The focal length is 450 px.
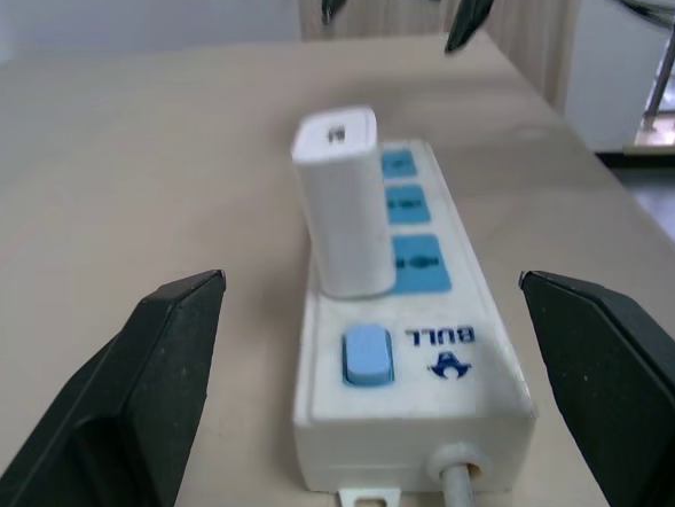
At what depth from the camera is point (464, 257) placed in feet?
0.502

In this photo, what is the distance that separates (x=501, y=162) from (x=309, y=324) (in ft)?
0.723

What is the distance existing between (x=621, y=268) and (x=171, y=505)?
20.1cm

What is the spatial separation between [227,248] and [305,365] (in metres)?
0.129

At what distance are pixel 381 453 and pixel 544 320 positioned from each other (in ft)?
0.173

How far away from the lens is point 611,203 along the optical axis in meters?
0.245

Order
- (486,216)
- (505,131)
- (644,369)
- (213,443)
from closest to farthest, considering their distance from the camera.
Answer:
(644,369)
(213,443)
(486,216)
(505,131)

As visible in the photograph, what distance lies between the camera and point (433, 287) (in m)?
0.141

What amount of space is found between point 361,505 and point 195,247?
0.532ft

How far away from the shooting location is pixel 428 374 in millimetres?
114

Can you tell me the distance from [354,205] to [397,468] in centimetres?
6.9

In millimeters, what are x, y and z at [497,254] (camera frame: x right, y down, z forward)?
(76, 0, 217)

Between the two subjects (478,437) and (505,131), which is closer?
(478,437)

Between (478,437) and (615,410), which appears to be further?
(478,437)

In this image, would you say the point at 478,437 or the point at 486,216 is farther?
the point at 486,216

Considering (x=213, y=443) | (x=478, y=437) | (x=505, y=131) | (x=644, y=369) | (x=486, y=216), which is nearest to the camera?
(x=644, y=369)

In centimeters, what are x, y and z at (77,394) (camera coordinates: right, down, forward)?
(-3.6, 1.9, 6.1)

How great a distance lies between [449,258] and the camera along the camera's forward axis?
0.502 ft

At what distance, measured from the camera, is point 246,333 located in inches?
7.08

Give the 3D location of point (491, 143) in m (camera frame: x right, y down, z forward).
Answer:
(0.111, -0.080, 0.330)

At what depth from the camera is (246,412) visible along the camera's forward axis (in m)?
0.150

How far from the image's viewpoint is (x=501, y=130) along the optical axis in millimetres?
350

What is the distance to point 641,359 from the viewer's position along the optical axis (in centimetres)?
6.6
